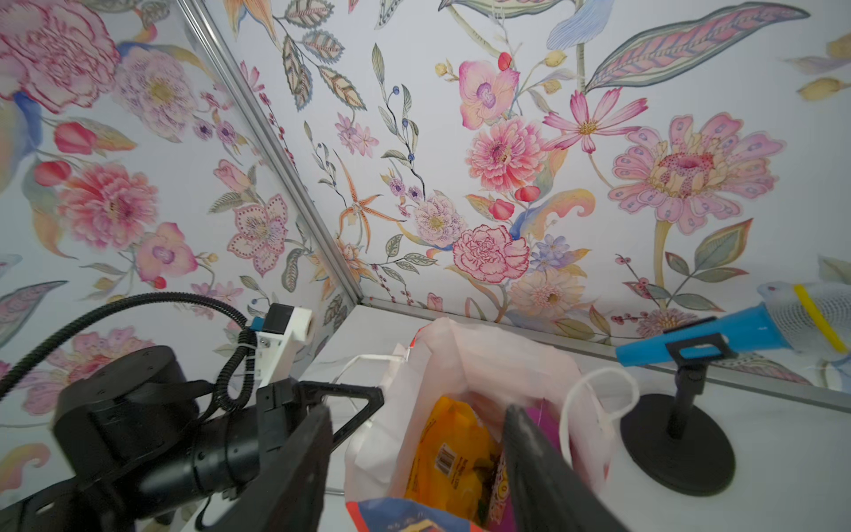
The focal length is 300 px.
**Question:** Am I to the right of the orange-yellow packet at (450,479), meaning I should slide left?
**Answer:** No

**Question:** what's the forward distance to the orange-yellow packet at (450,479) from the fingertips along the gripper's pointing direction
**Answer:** ~0.143 m

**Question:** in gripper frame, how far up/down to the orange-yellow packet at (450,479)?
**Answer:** Down 0.304 m

